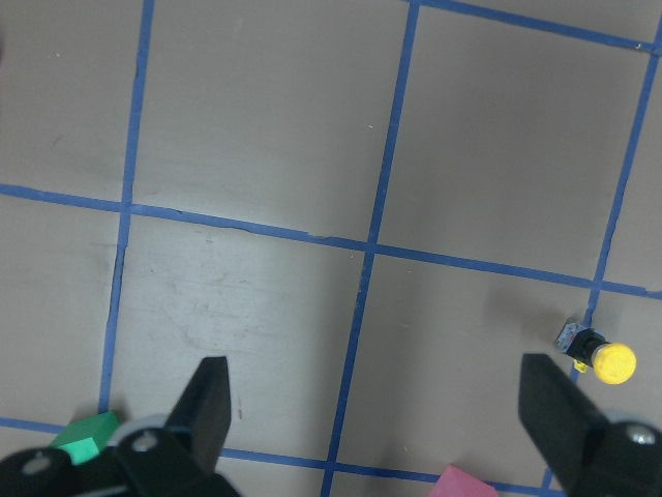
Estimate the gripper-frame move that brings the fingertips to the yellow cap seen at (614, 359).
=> 228 millimetres right, 116 millimetres down and 257 millimetres forward
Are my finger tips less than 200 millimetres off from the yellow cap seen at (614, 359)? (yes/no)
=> No
